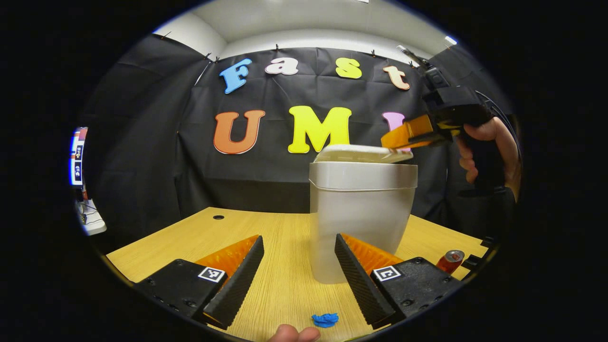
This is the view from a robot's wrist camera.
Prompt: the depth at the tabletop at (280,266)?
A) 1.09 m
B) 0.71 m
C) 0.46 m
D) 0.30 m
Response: D

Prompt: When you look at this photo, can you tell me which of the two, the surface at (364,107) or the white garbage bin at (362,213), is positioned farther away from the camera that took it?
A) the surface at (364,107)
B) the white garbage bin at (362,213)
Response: A

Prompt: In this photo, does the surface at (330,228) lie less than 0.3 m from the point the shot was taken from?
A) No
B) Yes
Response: B

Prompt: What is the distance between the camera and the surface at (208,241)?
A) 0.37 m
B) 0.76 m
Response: A

